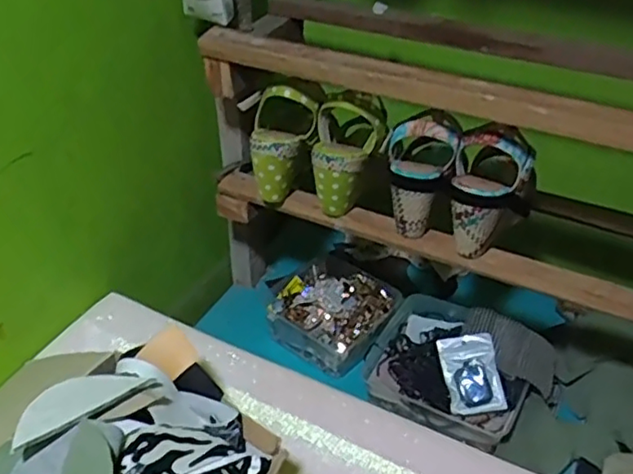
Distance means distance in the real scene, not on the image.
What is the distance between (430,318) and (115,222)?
1.539 ft

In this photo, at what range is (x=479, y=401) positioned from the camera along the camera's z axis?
2.581 ft

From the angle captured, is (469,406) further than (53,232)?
Yes

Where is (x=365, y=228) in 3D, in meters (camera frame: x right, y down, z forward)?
(0.059, -0.010, 0.757)

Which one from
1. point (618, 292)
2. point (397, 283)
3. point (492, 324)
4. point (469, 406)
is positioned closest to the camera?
point (618, 292)

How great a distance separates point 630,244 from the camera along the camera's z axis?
0.84 m

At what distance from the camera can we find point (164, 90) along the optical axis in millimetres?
770

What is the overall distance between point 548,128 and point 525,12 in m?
0.21

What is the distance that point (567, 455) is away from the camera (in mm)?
812

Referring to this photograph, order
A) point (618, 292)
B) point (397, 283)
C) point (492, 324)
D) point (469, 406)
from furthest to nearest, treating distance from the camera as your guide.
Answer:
point (397, 283)
point (492, 324)
point (469, 406)
point (618, 292)

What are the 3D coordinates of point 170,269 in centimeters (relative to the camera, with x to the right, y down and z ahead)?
(-20.7, 4.7, 90.0)

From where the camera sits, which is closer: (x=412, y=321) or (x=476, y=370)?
(x=476, y=370)

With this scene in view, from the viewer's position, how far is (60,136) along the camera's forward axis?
2.244 feet

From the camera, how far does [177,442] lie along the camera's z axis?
0.52 meters

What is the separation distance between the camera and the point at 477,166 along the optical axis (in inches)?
32.98

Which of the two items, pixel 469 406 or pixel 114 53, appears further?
pixel 469 406

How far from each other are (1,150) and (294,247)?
599 millimetres

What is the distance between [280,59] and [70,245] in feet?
1.07

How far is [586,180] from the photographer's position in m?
0.73

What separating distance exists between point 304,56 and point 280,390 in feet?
1.20

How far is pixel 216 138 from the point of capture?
86.2 centimetres

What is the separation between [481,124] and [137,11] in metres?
0.39

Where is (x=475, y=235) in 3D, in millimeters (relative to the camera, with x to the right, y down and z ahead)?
(172, -1, 688)
